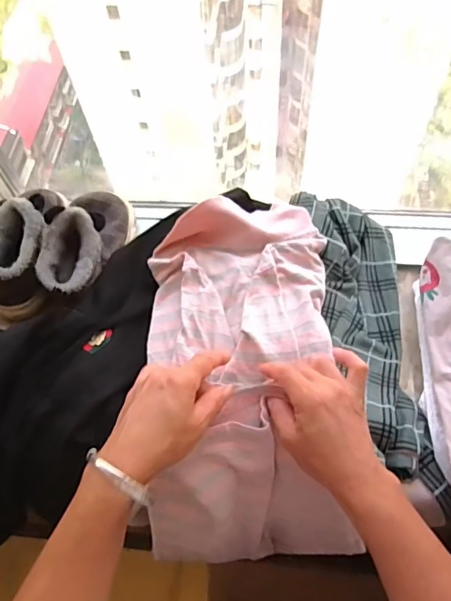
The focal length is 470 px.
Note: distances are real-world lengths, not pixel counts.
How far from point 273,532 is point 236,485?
85 mm

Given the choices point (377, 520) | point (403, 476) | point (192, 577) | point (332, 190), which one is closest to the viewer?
point (377, 520)

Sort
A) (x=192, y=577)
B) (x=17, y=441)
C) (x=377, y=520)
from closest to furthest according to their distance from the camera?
(x=377, y=520) → (x=17, y=441) → (x=192, y=577)

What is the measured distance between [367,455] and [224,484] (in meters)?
0.15

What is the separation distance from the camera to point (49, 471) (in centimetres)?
55.8

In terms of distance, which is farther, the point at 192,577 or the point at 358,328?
the point at 192,577

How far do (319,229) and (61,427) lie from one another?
0.41 meters

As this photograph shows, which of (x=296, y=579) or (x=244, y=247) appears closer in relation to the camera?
(x=244, y=247)

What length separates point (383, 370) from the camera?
0.57 meters

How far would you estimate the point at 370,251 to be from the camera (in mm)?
661

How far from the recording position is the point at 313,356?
0.51 m

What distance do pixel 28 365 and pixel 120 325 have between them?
0.12 m

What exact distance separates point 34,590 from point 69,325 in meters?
0.31

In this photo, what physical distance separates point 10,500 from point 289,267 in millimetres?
439

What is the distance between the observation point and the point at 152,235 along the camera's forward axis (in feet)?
2.21

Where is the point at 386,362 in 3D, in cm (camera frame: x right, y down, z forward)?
(19.9, 7.6, 58.3)

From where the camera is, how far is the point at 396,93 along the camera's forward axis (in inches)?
31.91

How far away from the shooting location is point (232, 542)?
510mm

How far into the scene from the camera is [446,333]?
56.9cm

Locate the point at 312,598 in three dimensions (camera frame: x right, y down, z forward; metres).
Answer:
(0.253, 0.871, 1.380)

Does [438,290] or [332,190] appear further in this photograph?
[332,190]

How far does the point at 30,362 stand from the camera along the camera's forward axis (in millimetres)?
579

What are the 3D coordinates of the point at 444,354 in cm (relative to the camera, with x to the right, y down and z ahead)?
(26.1, 6.4, 56.3)
